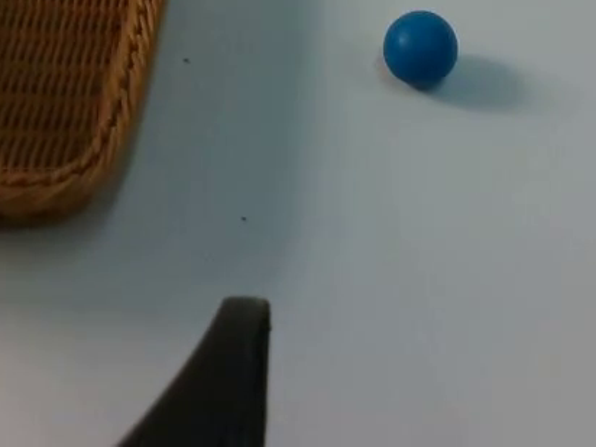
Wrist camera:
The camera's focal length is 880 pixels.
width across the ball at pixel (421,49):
4 cm
